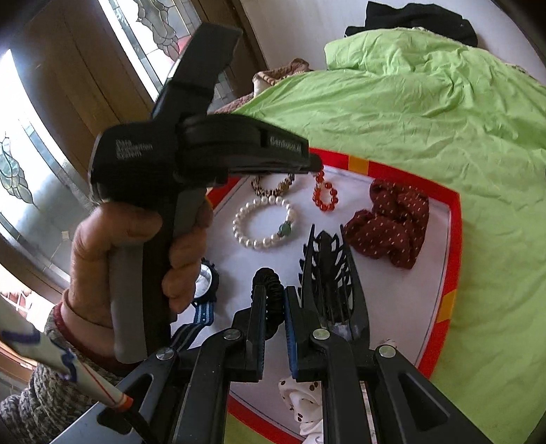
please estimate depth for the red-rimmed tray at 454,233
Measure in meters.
About 0.152 meters from the camera.
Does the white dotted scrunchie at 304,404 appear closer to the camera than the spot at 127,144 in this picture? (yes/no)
No
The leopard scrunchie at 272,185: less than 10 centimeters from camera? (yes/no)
No
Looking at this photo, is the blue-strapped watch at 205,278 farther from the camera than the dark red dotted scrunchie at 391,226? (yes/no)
Yes
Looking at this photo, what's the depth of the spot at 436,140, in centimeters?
Estimated at 25.6 centimeters.
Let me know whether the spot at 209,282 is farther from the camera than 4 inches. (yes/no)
Yes
